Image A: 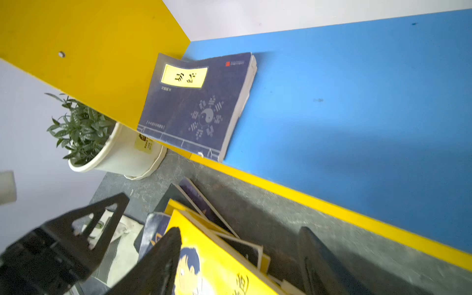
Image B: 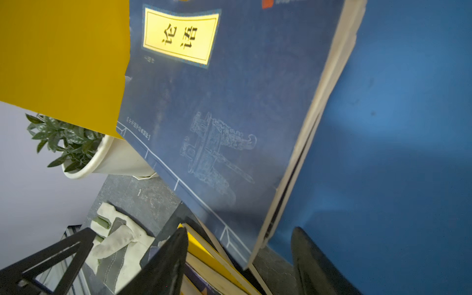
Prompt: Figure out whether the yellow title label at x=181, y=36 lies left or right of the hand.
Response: left

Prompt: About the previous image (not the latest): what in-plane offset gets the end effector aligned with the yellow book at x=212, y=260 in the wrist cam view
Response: 3.3 cm to the left; 14.6 cm down

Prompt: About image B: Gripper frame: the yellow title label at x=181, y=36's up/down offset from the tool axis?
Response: 9.8 cm up

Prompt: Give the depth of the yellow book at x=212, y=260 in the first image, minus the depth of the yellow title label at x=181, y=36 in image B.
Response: 9.4 cm

